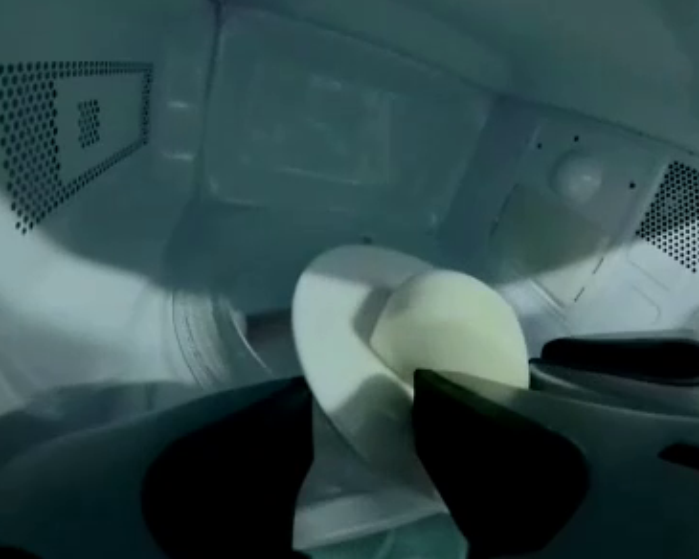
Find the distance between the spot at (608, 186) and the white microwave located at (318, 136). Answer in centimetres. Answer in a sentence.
The white microwave located at (318, 136) lies at a distance from the spot at (608, 186) of about 24.3 centimetres.
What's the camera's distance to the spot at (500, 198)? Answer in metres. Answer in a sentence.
Seen from the camera, the spot at (500, 198) lies at a depth of 0.257 metres.
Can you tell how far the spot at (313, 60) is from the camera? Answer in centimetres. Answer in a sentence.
In camera coordinates, the spot at (313, 60) has a depth of 20.1 centimetres.
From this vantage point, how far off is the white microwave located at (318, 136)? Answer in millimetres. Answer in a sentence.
The white microwave located at (318, 136) has a depth from the camera of 247 millimetres.
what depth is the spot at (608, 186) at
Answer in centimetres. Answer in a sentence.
The distance between the lens and the spot at (608, 186) is 15.7 centimetres.
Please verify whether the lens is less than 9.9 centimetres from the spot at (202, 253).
no
